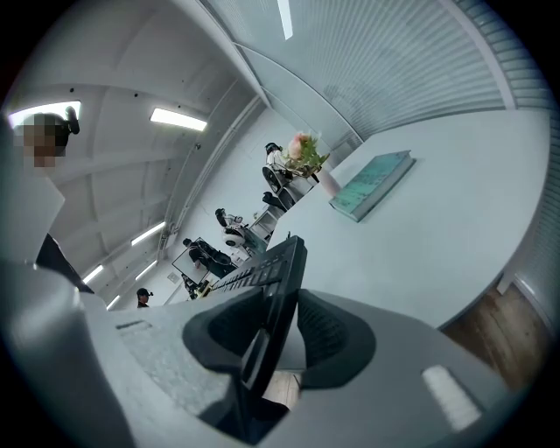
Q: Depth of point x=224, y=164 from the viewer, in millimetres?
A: 3565 mm
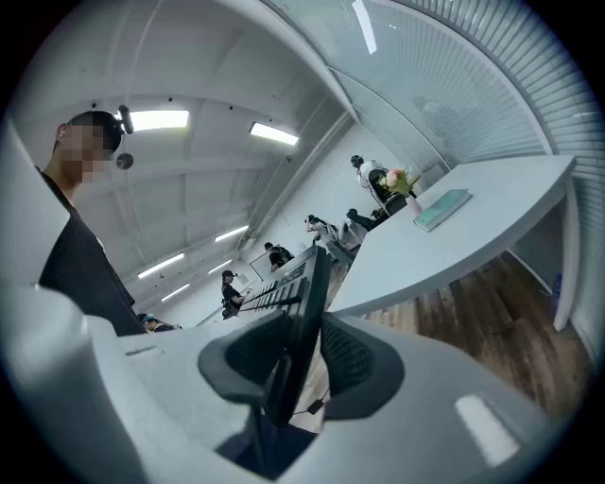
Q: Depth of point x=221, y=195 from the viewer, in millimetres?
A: 3680 mm
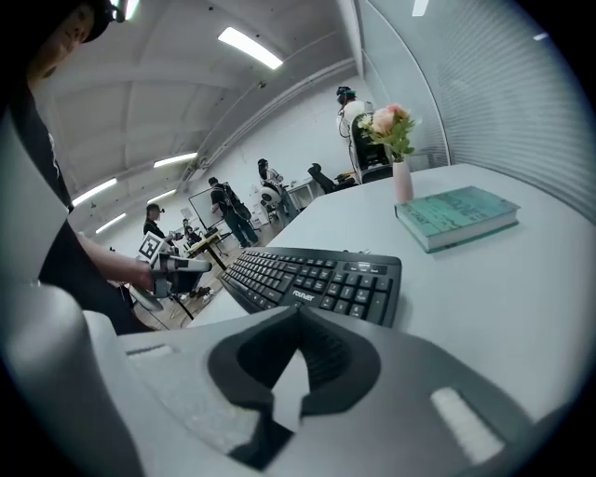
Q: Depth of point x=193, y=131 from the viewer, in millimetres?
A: 2830 mm
